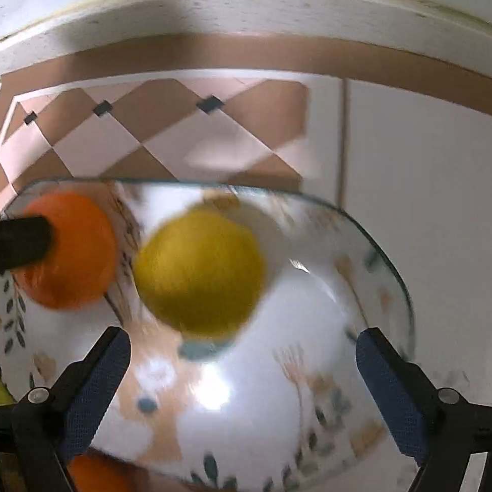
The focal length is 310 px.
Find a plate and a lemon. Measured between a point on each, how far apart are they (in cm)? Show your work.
Plate: pixel (270, 409), depth ≈ 15.0 cm
Lemon: pixel (200, 272), depth ≈ 11.2 cm
Difference across the image ≈ 8.3 cm
Depth difference = 15.0 - 11.2 = 3.8 cm
Total distance = √(difference across the image² + depth difference²) = √(8.3² + 3.8²) = 9.1 cm
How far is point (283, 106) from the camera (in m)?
0.173
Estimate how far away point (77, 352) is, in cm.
17.0
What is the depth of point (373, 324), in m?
0.138
